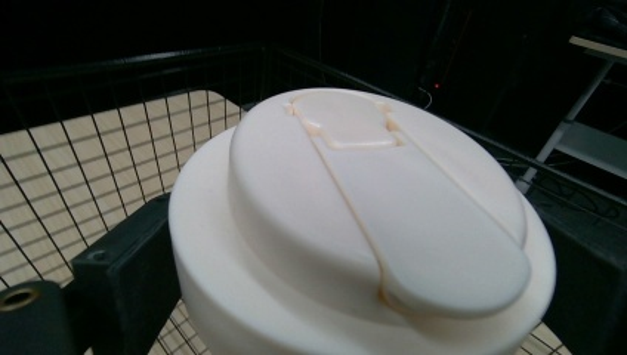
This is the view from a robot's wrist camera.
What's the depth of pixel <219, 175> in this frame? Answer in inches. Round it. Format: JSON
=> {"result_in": 3}
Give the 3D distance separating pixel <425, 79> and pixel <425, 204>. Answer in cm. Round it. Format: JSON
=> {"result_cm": 180}
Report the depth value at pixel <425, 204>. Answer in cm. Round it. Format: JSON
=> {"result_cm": 6}
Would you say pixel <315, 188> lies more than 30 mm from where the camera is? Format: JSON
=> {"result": true}
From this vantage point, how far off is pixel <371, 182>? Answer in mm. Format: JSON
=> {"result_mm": 65}
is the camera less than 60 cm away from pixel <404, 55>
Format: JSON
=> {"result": false}
